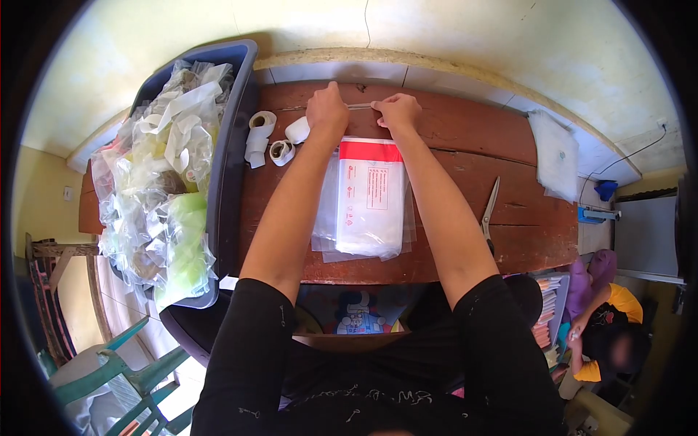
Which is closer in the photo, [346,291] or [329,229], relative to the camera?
[329,229]

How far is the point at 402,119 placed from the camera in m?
0.34

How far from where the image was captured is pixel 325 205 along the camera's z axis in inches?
16.27

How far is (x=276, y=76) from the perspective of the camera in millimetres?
405

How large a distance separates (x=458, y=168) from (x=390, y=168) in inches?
5.99

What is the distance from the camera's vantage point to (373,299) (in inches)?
27.30

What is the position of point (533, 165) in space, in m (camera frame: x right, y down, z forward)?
(0.472, -0.160, 0.422)

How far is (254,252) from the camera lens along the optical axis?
244 mm

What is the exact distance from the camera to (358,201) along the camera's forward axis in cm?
40.1

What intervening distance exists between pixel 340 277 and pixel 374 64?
451mm

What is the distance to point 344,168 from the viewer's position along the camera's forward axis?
40.7 cm

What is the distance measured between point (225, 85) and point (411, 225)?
47.4cm

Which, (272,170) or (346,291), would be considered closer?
(272,170)

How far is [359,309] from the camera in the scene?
704mm

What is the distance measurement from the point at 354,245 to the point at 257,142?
0.892 ft

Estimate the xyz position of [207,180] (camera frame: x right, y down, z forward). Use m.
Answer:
(-0.212, -0.068, 0.272)

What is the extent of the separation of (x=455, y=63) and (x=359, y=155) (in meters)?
0.33

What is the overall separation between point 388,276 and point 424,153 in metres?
0.23

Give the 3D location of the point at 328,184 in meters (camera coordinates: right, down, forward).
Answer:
(-0.044, -0.079, 0.412)

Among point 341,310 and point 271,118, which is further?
point 341,310

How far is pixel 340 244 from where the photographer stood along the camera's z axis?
404 mm
